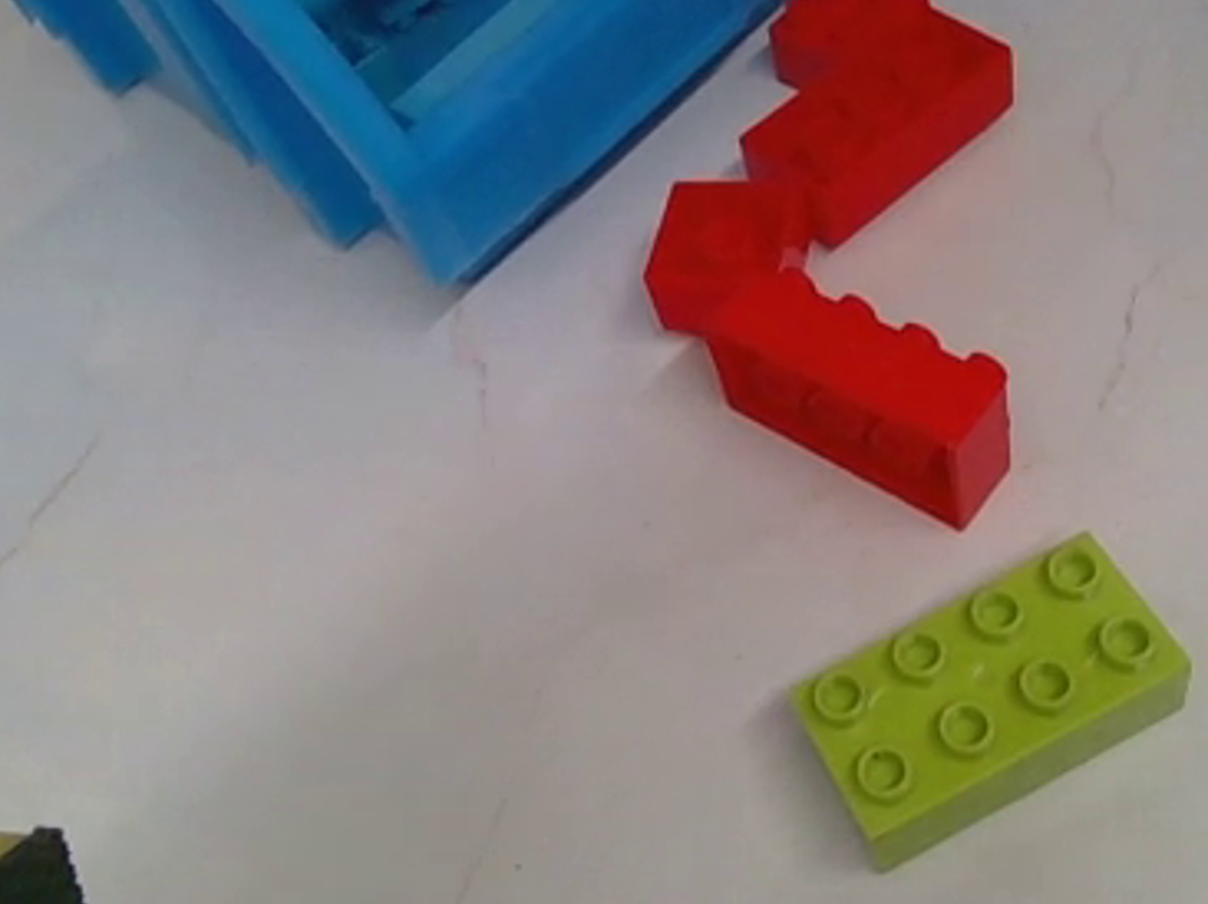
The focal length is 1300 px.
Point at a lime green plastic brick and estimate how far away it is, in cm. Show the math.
Location: (1018, 681)
Edges: (837, 780), (1147, 611)
Size in the image = sqrt((1147 - 837)^2 + (780 - 611)^2) = 353 px
Physical size: about 6.2 cm
Depth = focal length * physical size / size in the image = 1300 * 6.2 / 353 = 22.8 cm
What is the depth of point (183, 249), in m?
0.380
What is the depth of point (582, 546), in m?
0.287
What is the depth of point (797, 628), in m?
0.263
